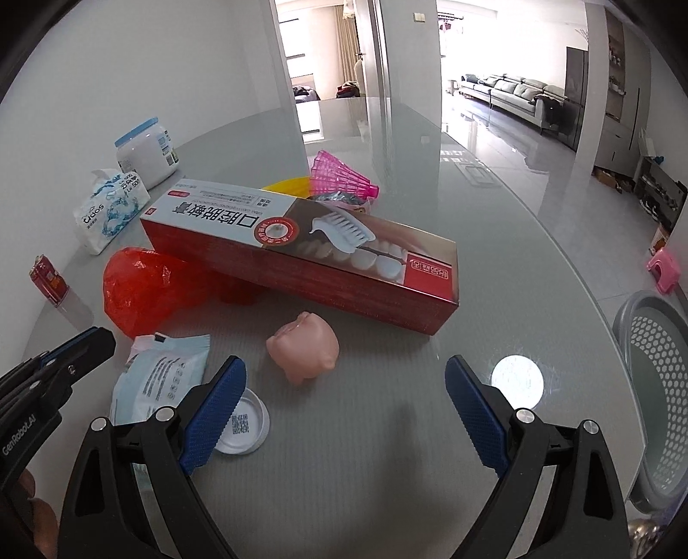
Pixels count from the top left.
- estimated width of the red box at pixel column 371, row 266: 0.058m
- distance from camera to the pink pig toy: 0.120m
- farther target (the blue lid, the red box at pixel column 371, row 266): the blue lid
